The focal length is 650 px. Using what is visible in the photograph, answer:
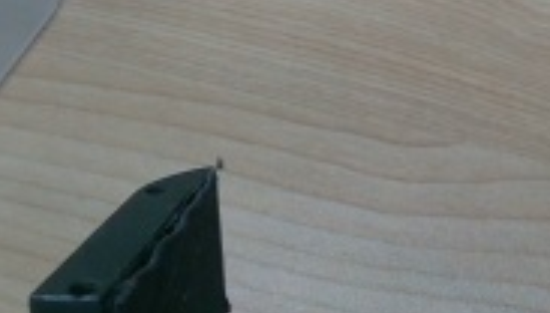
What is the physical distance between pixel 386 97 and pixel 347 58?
17 millimetres

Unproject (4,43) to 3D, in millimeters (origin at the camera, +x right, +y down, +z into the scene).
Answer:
(-69, -29, 184)

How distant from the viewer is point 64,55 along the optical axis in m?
0.187

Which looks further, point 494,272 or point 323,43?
point 323,43

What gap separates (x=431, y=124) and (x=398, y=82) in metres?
0.015

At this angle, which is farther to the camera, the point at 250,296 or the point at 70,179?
the point at 70,179

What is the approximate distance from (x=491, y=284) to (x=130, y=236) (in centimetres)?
8.4

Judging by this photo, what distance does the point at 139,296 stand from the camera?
7.3 cm

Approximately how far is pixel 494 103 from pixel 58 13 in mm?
124

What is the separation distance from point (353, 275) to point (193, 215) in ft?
0.198

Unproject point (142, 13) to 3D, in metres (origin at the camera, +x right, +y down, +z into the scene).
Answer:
(-0.036, -0.040, 0.192)

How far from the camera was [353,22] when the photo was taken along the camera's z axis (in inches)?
7.04

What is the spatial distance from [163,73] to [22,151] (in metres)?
0.039

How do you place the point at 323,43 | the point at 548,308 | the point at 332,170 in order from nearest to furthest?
the point at 548,308 < the point at 332,170 < the point at 323,43

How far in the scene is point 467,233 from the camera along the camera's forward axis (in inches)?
5.51

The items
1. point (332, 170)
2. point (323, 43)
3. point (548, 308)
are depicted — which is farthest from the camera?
point (323, 43)

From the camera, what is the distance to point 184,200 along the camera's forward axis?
9.0 centimetres

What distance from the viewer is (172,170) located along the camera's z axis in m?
0.161

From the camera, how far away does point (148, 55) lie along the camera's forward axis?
0.182 metres

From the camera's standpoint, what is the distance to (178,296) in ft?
0.275

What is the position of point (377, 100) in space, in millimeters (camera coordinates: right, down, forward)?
(26, -14, 163)

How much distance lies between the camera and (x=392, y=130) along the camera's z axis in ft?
0.517
